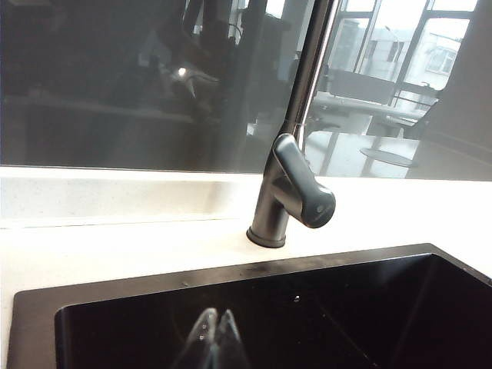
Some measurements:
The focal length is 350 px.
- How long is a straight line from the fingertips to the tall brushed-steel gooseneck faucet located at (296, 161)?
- 21.3cm.
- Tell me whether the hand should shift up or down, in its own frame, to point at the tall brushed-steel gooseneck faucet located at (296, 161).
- Down.
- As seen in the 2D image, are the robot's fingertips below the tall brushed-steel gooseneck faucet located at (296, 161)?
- Yes.
